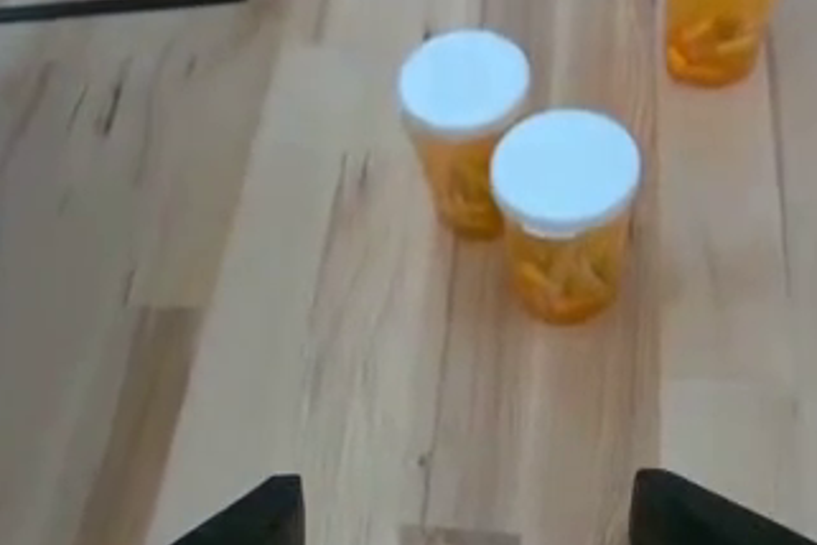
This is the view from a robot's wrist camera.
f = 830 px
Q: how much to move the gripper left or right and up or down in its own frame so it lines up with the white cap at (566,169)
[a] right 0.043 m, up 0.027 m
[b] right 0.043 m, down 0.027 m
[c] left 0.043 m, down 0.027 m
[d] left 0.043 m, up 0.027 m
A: a
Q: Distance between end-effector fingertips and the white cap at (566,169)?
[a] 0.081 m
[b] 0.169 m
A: b
